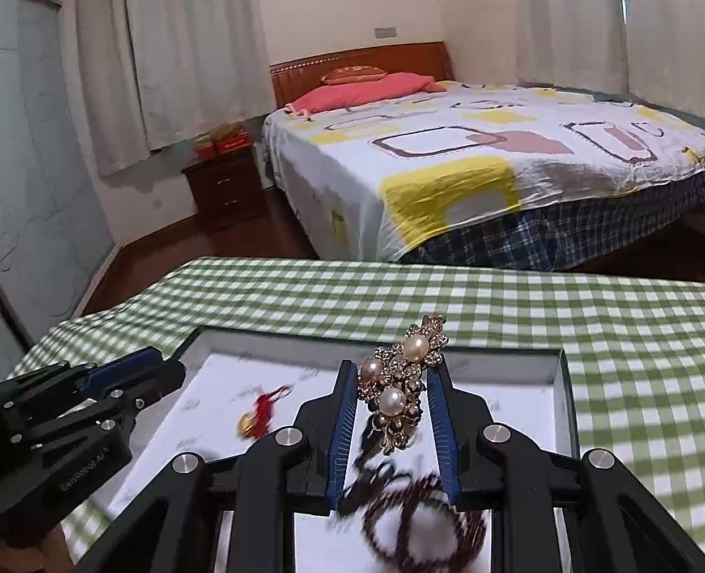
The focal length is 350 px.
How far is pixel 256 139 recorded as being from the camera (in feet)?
7.071

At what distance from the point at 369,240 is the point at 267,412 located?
30.0 centimetres

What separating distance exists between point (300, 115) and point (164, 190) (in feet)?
3.772

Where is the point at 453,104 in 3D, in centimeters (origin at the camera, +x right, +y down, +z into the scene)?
(36.5, -69.5, 115.2)

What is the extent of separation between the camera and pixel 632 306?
0.910 ft

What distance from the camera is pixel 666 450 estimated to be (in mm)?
141

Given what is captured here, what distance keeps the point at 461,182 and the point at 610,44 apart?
1389 millimetres

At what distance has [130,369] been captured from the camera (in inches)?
6.61

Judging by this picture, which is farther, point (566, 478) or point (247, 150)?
point (247, 150)

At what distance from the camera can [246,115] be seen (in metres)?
2.028

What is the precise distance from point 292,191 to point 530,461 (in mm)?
1387

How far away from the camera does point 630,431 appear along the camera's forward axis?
166 millimetres

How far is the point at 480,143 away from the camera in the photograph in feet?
1.832

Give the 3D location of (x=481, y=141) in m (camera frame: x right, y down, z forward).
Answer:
(0.232, -0.269, 0.570)

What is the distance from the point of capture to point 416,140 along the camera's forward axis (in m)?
0.633

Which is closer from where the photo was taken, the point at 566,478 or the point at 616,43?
the point at 566,478

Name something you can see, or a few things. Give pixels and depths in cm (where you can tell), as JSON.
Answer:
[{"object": "dark red beaded bracelet", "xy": [425, 533]}, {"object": "larger gold-toned cluster brooch", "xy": [403, 386], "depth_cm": 11.5}]

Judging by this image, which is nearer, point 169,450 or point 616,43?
point 169,450
